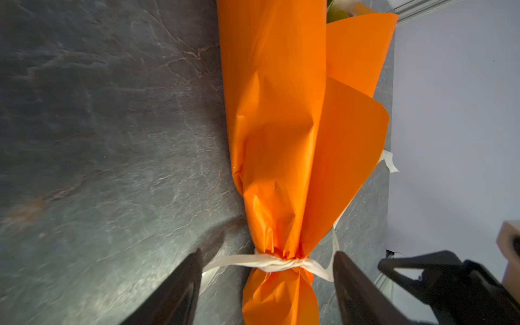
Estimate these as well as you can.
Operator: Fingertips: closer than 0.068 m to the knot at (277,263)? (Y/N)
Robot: N
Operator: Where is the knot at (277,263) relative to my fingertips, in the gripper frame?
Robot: right by 0.015 m, down by 0.077 m, forward by 0.056 m
